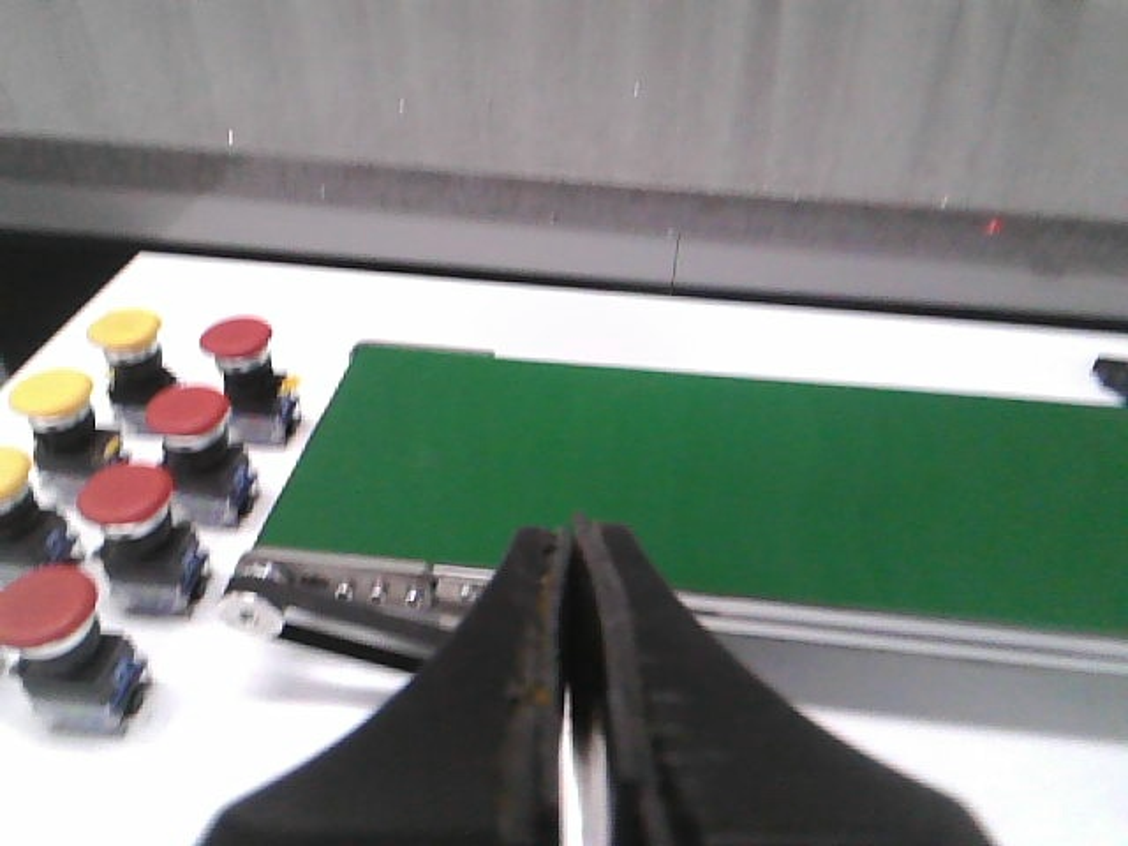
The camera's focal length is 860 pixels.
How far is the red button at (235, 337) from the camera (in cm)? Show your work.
Real size ≈ 3.6 cm
Opposite edges: (201, 337), (270, 337)
Apparent size = 270 − 201 = 69 px
Depth = focal length × real size ÷ apparent size = 860 × 3.6 ÷ 69 = 44.9 cm
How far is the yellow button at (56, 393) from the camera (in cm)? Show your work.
Real size ≈ 3.6 cm
Opposite edges: (13, 393), (90, 393)
Apparent size = 90 − 13 = 77 px
Depth = focal length × real size ÷ apparent size = 860 × 3.6 ÷ 77 = 40.2 cm
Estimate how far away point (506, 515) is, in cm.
37.8
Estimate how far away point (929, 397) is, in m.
0.449
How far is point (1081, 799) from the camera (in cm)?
35.5
